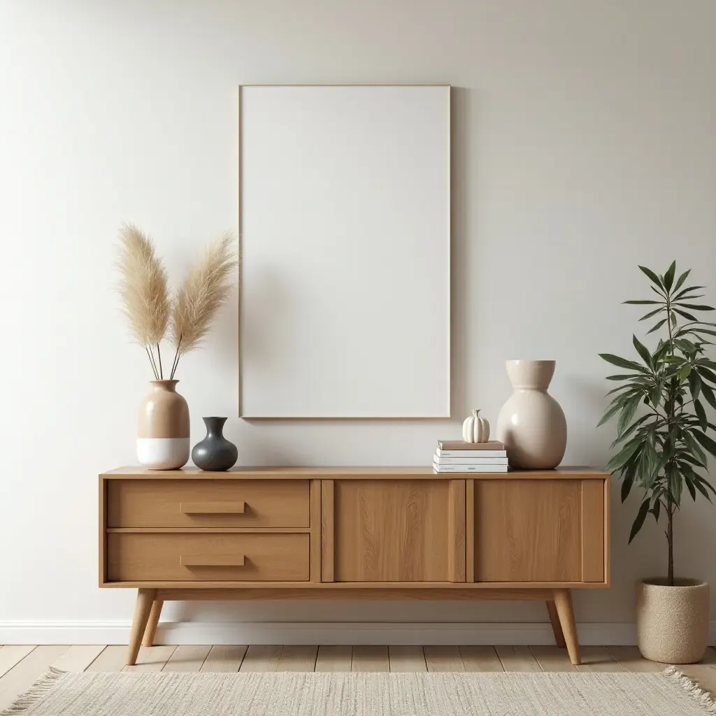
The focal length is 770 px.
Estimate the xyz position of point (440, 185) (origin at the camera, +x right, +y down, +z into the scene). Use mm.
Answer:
(311, -652, 2914)

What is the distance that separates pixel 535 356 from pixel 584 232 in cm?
51

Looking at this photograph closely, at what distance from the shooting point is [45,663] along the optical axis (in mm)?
2709

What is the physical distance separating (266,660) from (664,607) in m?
1.40

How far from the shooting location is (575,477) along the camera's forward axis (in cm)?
258

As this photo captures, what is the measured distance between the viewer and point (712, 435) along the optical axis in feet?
9.64

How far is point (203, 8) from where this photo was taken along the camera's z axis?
294cm

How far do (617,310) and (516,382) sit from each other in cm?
54

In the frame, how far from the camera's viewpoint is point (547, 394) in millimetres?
2713

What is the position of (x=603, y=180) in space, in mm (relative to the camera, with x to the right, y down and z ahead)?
(933, -675, 2932)

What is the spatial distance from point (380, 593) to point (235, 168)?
165 cm

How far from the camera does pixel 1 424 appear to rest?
9.62 feet

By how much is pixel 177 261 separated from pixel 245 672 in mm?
1497

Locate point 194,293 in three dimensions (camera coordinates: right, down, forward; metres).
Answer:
(-0.59, -0.23, 2.76)

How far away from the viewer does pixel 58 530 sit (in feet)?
9.59

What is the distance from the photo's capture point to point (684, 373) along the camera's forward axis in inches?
99.2

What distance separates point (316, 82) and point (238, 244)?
0.69 m

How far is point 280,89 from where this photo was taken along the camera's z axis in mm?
2906
